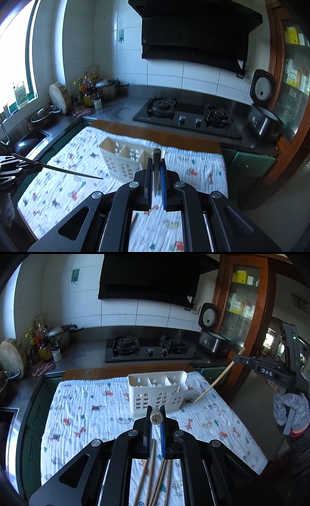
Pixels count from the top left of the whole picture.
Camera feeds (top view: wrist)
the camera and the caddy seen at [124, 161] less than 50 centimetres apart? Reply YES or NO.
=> YES
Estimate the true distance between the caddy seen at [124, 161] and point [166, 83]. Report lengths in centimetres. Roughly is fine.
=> approximately 92 centimetres
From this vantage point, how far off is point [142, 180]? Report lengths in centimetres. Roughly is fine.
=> approximately 8 centimetres
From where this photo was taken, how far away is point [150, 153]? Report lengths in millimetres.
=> approximately 348 millimetres
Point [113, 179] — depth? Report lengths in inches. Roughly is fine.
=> approximately 15 inches
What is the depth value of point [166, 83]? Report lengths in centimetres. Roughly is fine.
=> approximately 103 centimetres
